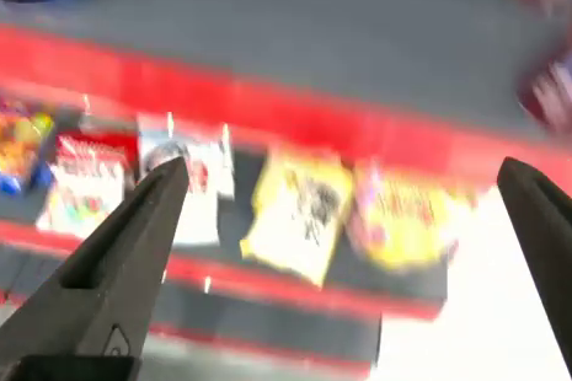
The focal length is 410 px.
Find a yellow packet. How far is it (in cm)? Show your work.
Pixel: (304, 187)
Opposite edges: (255, 199), (340, 228)
Size in pixels = √((340 - 255)² + (228 - 199)²) = 90 px
True size ≈ 14.8 cm
Depth = focal length × true size / size in pixels = 410 × 14.8 / 90 = 67.4 cm
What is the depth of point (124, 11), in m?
0.266
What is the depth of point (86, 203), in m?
0.618
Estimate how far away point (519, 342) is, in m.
1.147
